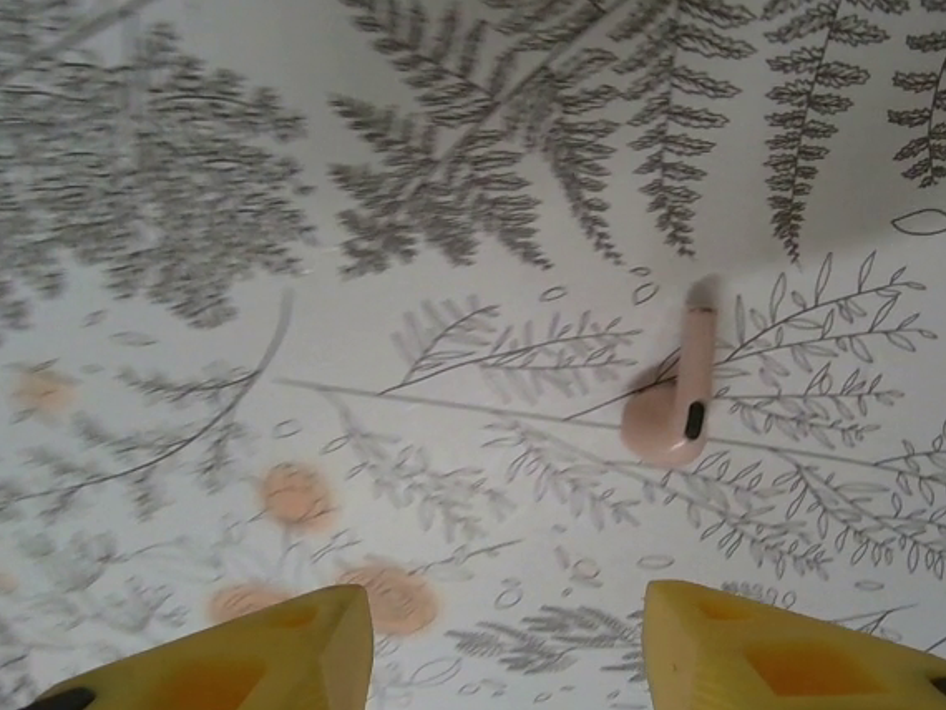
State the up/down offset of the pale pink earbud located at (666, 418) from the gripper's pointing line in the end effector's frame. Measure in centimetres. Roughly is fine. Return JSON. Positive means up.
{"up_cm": 1}

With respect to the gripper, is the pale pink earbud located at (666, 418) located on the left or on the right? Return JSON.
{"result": "right"}

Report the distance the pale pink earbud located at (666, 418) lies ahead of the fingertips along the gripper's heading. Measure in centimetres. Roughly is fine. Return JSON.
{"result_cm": 4}

